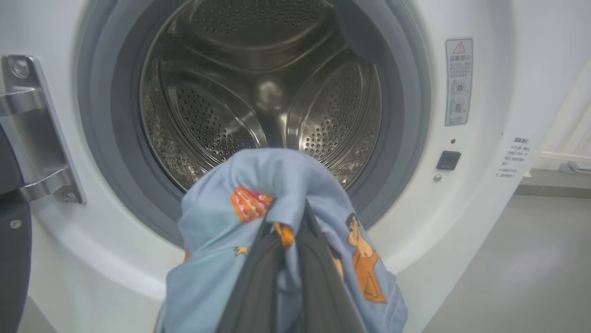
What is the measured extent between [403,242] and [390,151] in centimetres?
11.6

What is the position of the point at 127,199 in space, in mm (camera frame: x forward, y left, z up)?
(205, 153, -38)

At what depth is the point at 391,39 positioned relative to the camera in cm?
17.2

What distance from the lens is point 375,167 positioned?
249mm

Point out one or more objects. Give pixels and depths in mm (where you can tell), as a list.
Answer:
- steel drum [258, 93]: 453 mm
- metal hinge bracket [37, 134]

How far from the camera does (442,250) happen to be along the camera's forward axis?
25.8 cm

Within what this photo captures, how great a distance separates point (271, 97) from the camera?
18.12 inches

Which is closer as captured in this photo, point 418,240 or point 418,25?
point 418,25

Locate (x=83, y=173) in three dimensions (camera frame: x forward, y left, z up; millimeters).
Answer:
(189, 181, -13)

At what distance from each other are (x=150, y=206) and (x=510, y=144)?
34.5cm

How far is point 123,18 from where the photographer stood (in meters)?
0.145

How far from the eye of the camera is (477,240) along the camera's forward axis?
0.259 metres

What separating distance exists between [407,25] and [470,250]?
0.266 metres

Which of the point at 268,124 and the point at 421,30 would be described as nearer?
the point at 421,30

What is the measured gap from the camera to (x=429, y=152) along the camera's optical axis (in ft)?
0.726

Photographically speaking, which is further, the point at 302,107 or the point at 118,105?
the point at 302,107

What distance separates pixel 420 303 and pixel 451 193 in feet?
0.567

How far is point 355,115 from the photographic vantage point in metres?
0.523
